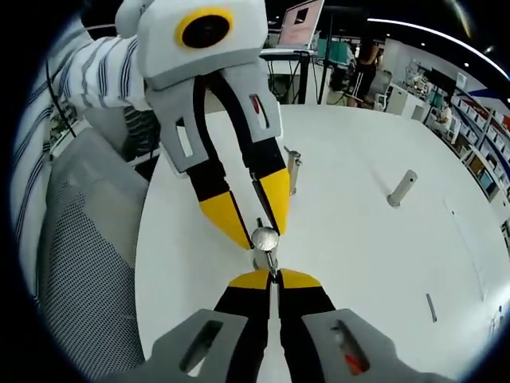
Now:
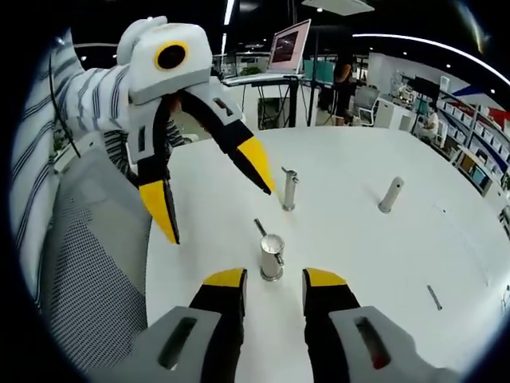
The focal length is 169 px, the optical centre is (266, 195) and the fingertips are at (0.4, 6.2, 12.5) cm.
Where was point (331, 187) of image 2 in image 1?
[339, 173]
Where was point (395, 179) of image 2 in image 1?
[408, 172]
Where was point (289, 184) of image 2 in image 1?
[292, 167]
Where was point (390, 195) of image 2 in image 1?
[401, 188]
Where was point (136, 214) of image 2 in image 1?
[131, 192]
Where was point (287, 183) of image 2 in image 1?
[289, 164]
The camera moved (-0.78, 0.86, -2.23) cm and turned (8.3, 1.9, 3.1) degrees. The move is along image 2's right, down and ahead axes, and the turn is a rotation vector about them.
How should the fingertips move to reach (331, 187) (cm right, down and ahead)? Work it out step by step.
Match in image 1: (339, 173)
Lens distortion: small
Corrected for the turn = (339, 173) rotated by (-8.3, -1.9, -3.1) degrees = (331, 194)
Disparity in y = 194 − 187 = 7 px, too small to triangulate
Estimated depth ≈ 29.4 cm
Right of the camera ≈ 12.0 cm
Down from the camera ≈ -1.4 cm
Offset = (right, down, depth) − fingertips = (12.0, -1.4, 29.4) − (0.4, 6.2, 12.5) = (11.6, -7.6, 16.9) cm
Between the fingers? no
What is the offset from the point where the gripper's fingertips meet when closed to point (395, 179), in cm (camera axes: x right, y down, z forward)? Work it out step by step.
Match in image 1: (408, 172)
Lens distortion: too large to triangulate
Estimated depth ≈ 21.3 cm
Right of the camera ≈ 20.8 cm
Down from the camera ≈ -2.6 cm
Offset = (right, down, depth) − fingertips = (20.8, -2.6, 21.3) − (0.4, 6.2, 12.5) = (20.4, -8.8, 8.8) cm
Between the fingers? no
